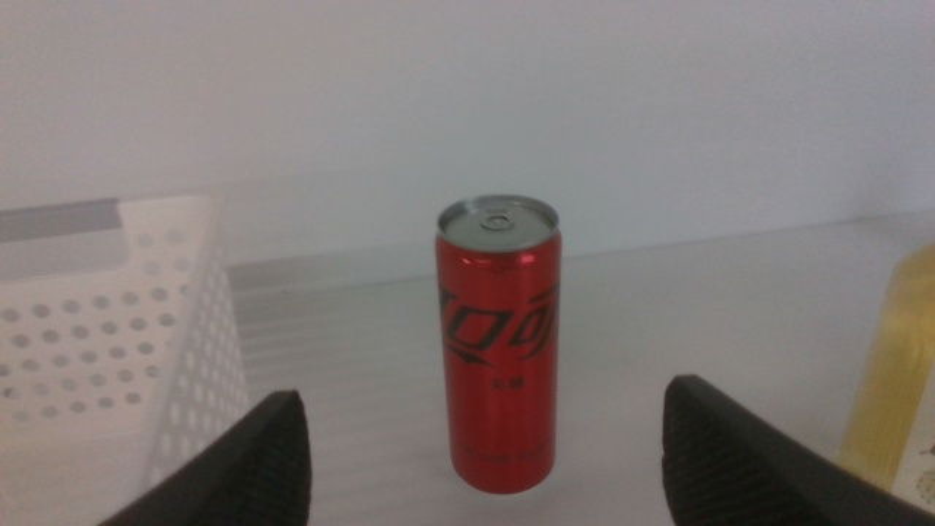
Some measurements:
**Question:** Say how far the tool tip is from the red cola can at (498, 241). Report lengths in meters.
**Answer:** 0.165 m

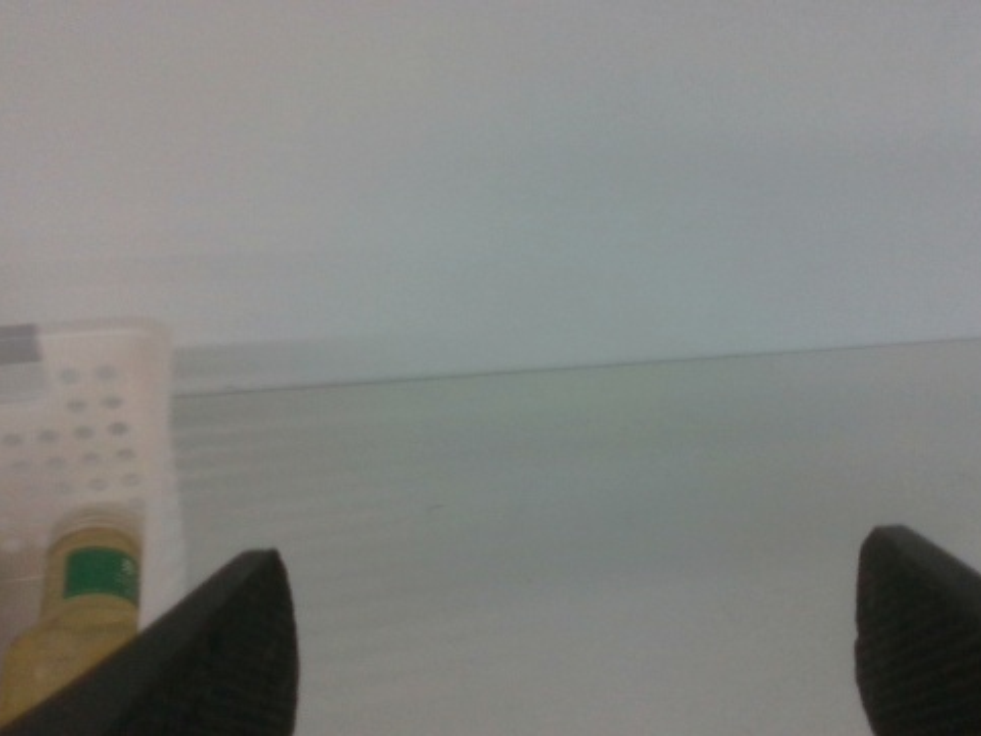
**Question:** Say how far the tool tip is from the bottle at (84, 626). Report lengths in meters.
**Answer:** 0.333 m

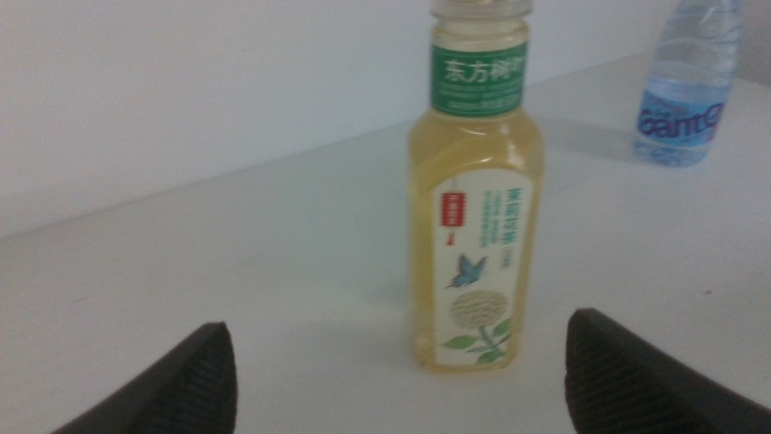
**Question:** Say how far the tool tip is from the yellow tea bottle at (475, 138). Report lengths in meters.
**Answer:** 0.134 m

